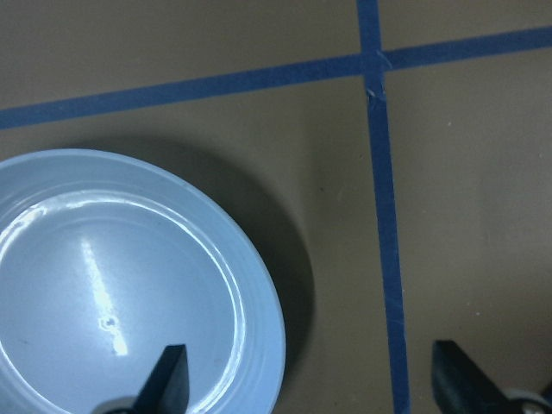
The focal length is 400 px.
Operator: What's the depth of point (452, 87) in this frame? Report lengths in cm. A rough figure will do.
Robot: ~19 cm
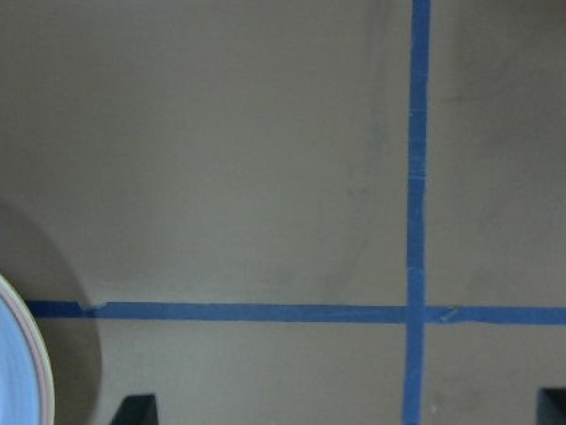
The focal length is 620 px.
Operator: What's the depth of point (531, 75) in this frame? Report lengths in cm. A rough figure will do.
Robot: ~33 cm
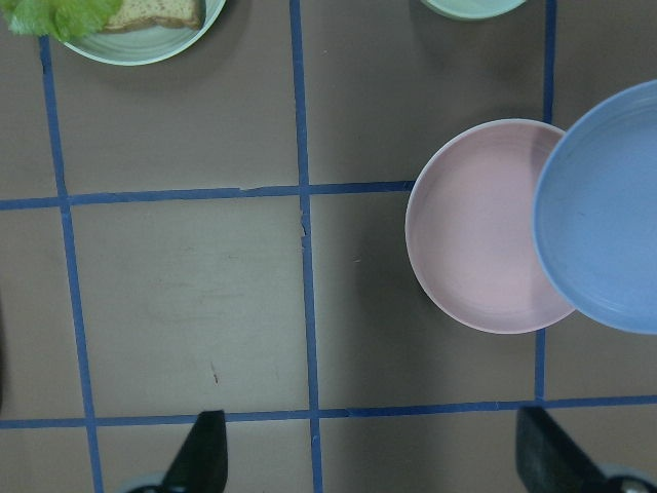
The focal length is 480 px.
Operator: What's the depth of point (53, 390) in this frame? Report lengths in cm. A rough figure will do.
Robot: ~50 cm
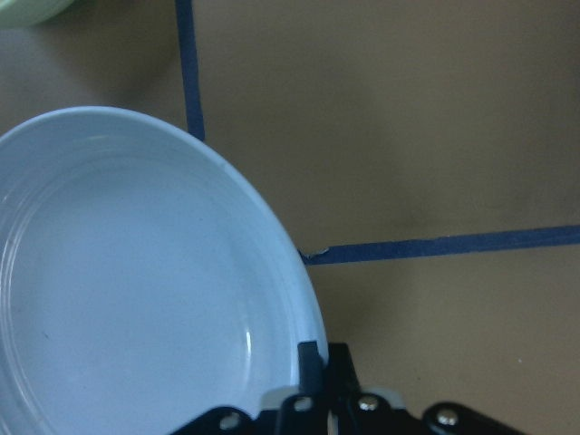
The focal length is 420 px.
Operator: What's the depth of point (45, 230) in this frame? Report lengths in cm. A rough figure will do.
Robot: ~20 cm
